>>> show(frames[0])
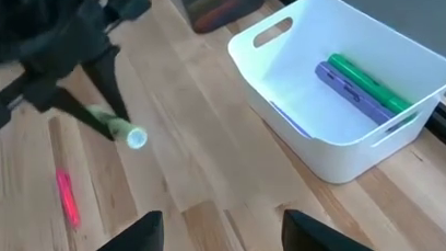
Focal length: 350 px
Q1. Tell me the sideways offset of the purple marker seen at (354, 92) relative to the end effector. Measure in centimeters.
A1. right 17.0

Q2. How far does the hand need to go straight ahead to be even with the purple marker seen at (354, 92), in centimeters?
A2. 30.3

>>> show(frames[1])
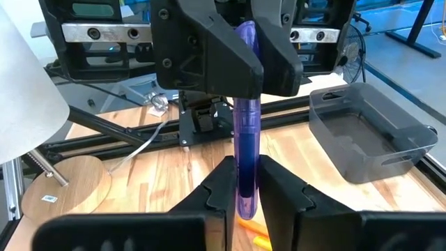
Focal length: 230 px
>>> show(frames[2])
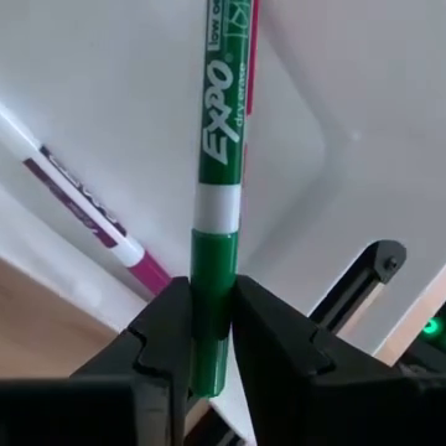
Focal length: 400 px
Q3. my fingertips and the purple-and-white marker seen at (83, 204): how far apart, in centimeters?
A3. 8.0

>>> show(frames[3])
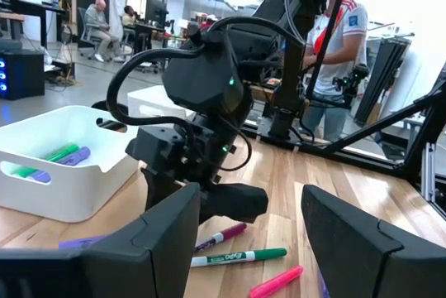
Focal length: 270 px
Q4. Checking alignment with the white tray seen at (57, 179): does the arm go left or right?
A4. left

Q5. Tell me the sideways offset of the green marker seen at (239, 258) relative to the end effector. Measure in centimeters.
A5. left 0.3

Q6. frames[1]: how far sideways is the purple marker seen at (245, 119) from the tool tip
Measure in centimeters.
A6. left 0.3

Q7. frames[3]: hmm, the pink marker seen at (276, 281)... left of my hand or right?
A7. right

